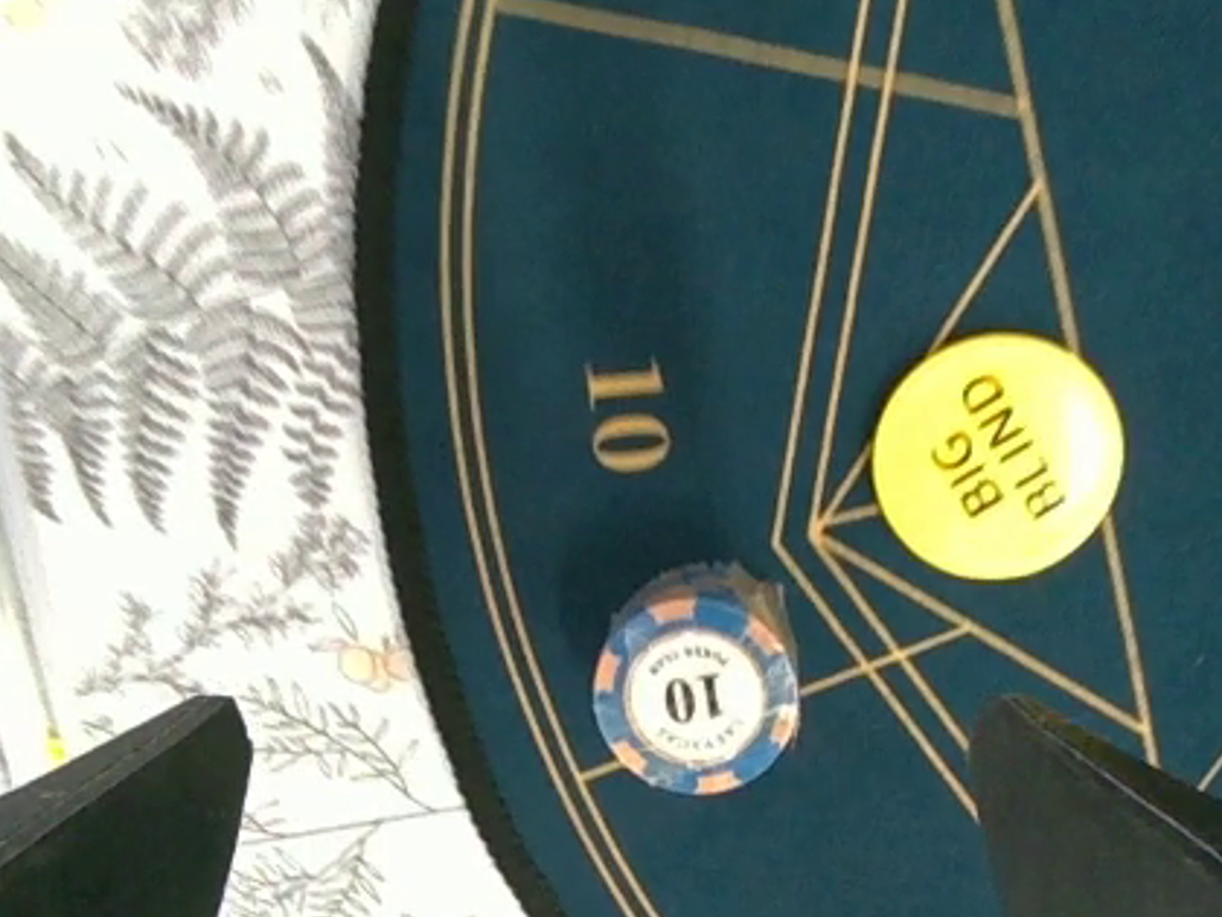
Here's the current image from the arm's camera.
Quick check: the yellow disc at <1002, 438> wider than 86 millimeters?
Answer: no
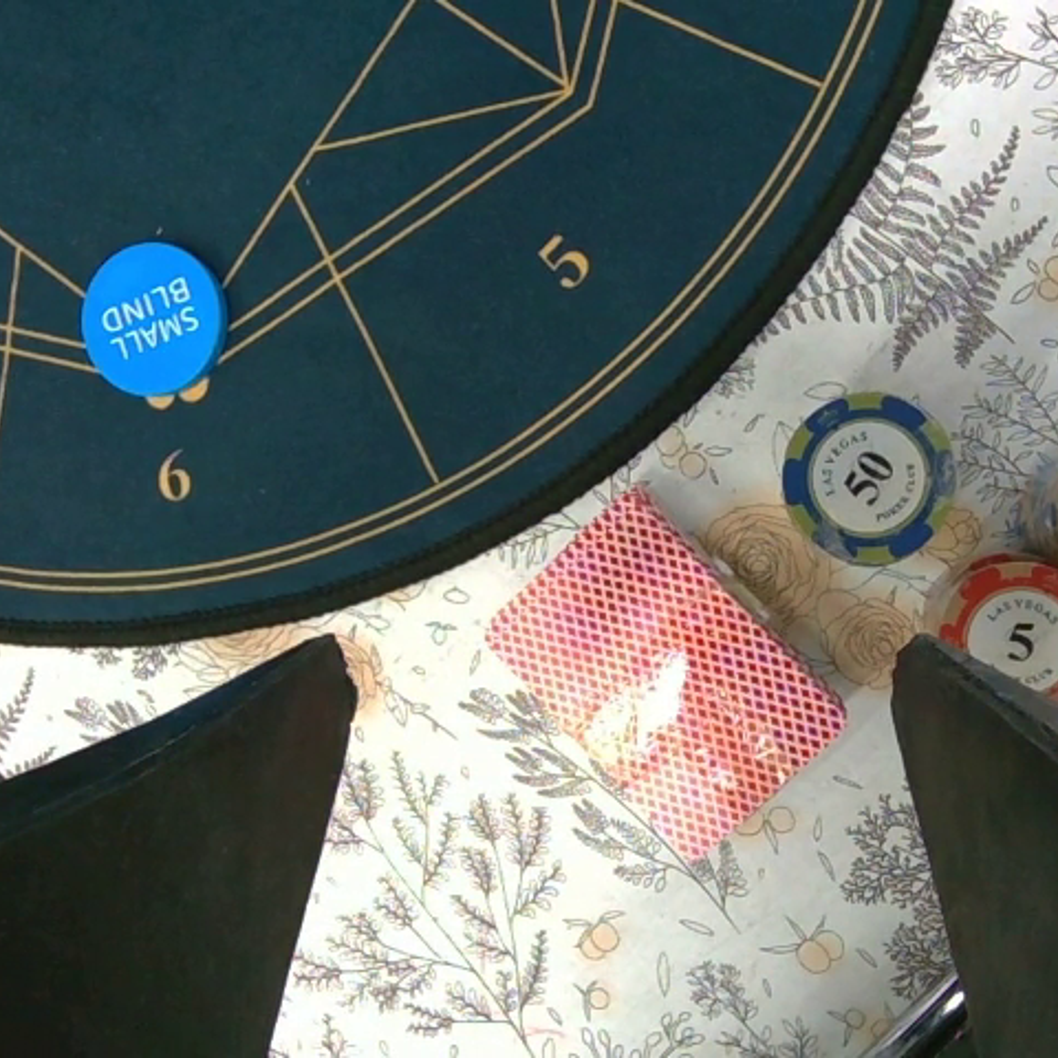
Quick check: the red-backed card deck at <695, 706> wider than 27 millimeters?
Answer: yes
